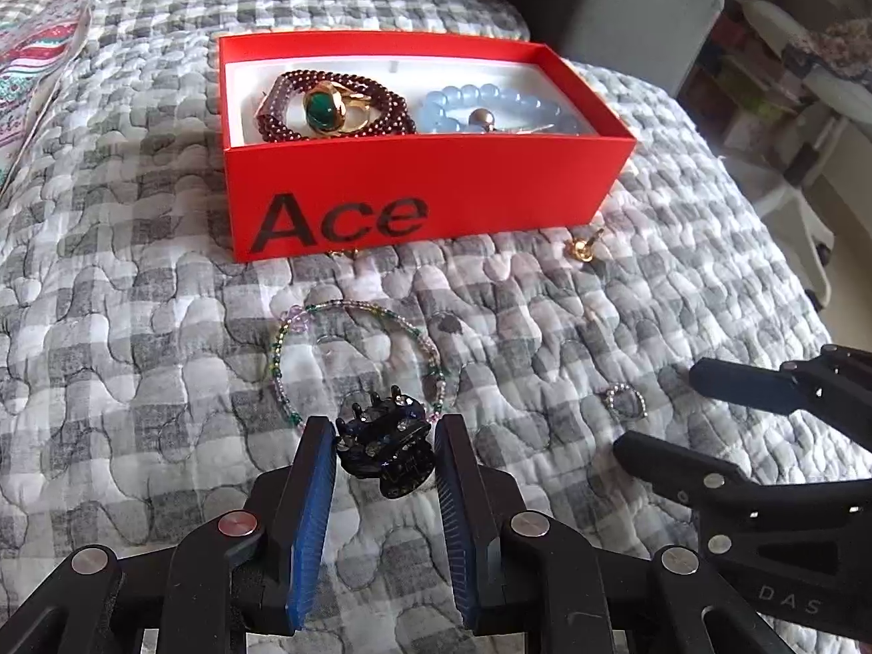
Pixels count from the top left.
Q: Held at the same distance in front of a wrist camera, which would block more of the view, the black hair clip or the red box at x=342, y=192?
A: The red box
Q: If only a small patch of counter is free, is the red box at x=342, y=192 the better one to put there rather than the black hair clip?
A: No
